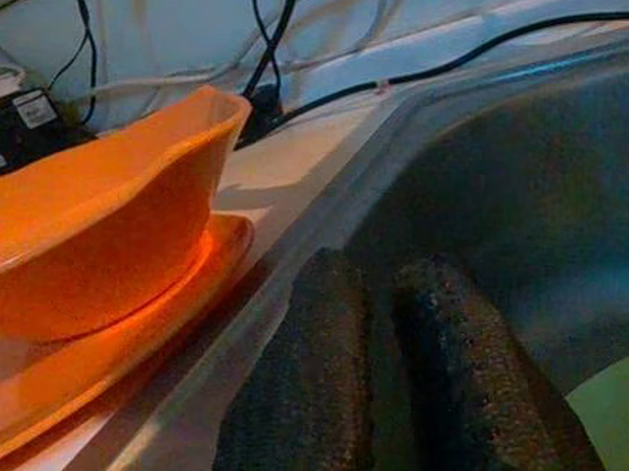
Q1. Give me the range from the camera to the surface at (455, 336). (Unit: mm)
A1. approx. 72 mm

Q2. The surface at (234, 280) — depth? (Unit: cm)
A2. approx. 24.2 cm

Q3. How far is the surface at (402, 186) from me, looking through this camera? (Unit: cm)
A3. approx. 32.4 cm

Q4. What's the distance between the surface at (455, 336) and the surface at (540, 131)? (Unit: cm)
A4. approx. 32.8 cm

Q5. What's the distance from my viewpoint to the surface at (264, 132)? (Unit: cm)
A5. approx. 51.5 cm

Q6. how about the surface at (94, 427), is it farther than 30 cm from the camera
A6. no

